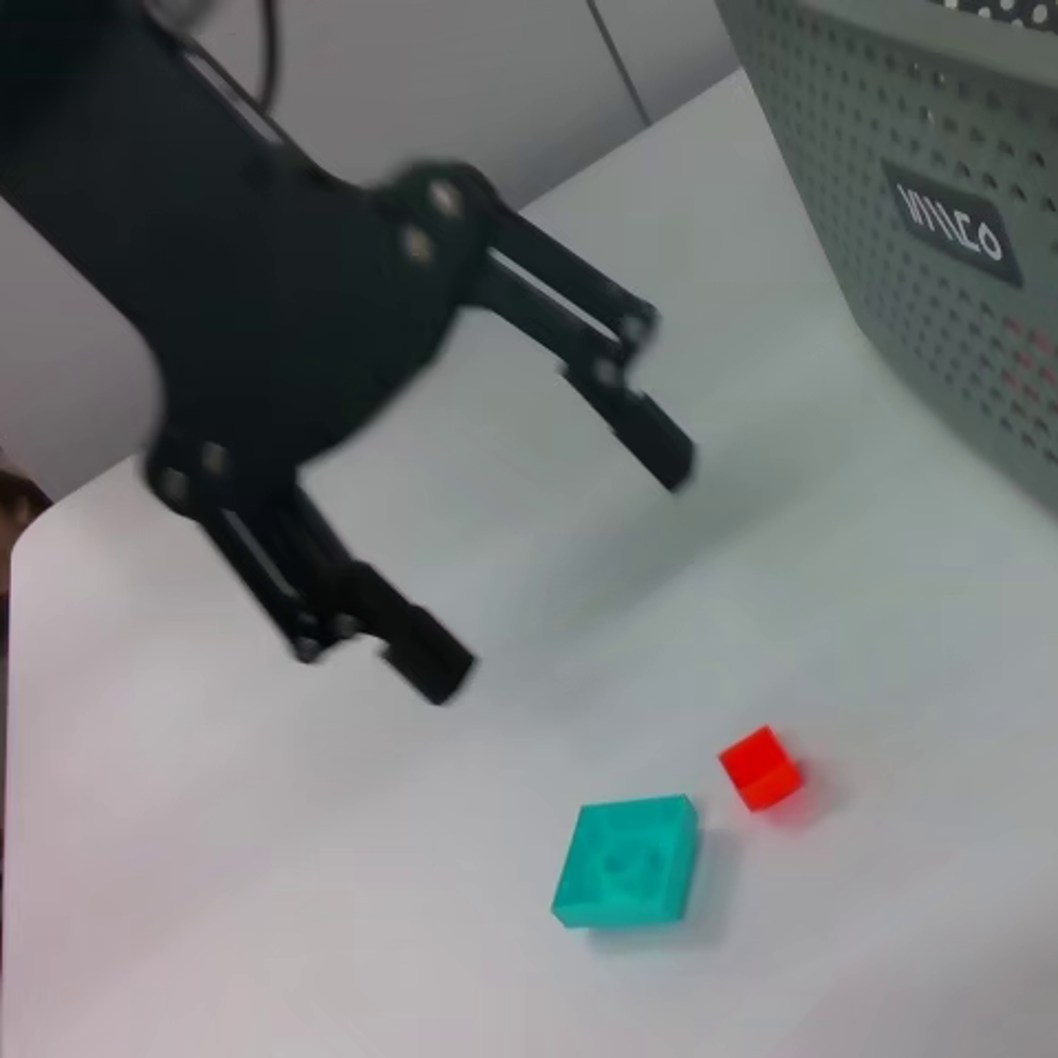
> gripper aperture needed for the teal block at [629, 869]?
Roughly 33 millimetres.
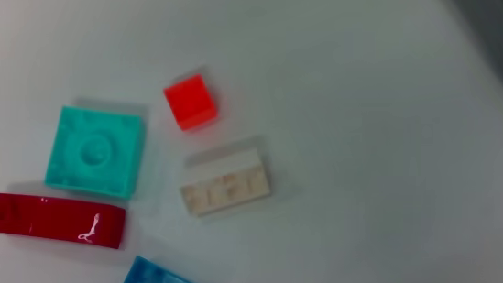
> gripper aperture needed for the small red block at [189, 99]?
Roughly 16 millimetres.
